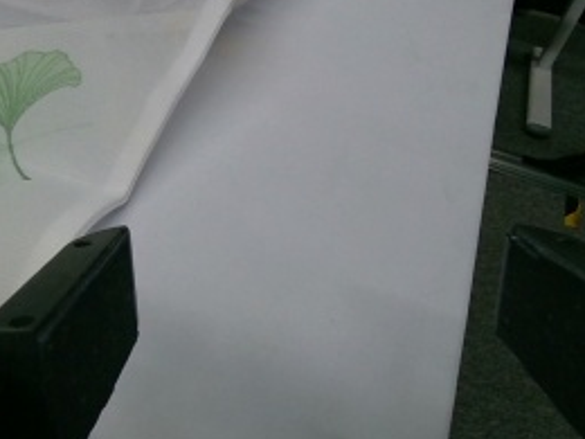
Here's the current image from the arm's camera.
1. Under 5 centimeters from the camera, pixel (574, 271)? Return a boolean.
False
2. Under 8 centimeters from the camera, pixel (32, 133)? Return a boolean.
False
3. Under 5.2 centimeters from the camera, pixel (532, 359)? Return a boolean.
False
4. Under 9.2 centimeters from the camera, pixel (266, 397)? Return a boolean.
False
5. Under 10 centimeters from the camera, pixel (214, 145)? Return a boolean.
False
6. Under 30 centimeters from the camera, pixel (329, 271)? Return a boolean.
True
